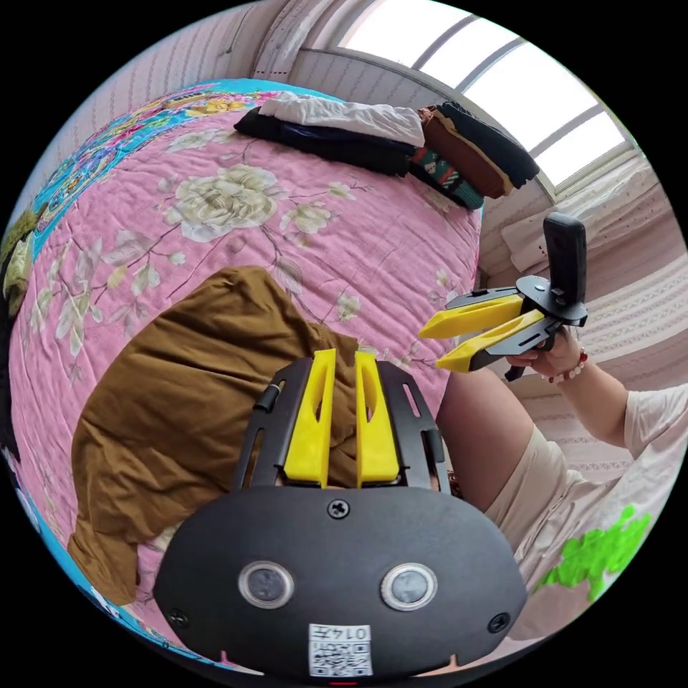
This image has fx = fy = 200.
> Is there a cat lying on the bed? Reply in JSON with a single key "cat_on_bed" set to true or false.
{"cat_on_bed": false}
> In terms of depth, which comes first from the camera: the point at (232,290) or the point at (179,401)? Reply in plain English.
Of the point at (232,290) and the point at (179,401), nearest the camera position is the point at (179,401).
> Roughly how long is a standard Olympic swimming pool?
An Olympic swimming pool is 50 metres long.
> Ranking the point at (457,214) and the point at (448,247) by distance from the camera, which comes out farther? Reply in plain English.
Comparing how far the point at (457,214) and the point at (448,247) are from the camera, the farther is the point at (457,214).
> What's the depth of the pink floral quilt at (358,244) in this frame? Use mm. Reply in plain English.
The distance between the camera and the pink floral quilt at (358,244) comes out to 254 mm.
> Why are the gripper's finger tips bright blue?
They're actually yellow, not blue.
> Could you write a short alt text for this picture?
A fisheye view of a gripper over a rumpled brown garment on a floral bed, with folded clothes behind it and a person holding a second gripper at the right.
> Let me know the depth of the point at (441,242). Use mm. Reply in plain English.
The distance between the lens and the point at (441,242) is 334 mm.
